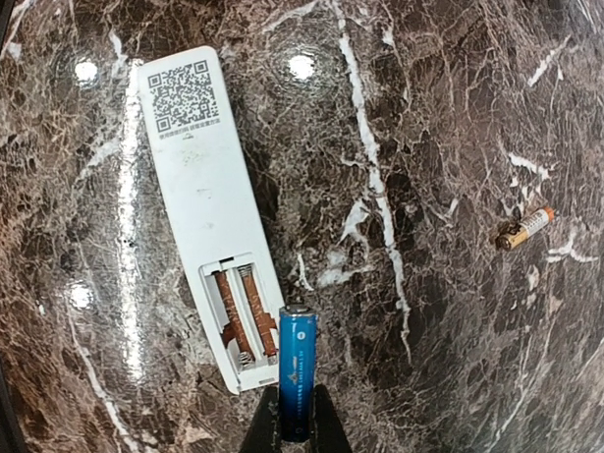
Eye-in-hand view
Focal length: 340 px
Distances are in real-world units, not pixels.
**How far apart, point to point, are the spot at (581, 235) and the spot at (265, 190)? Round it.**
~22 cm

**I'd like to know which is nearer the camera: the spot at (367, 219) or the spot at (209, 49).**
the spot at (209, 49)

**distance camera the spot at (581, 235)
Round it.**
~19 cm

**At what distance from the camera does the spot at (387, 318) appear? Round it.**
~16 cm

